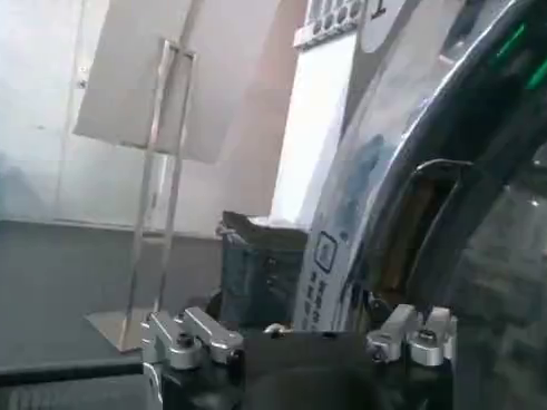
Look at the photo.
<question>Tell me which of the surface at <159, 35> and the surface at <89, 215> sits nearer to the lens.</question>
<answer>surface at <159, 35></answer>
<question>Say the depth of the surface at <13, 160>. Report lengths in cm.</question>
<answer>261</answer>
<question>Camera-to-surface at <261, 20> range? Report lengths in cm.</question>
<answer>138</answer>
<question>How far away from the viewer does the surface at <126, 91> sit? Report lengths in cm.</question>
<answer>120</answer>
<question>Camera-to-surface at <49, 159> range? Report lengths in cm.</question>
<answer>271</answer>
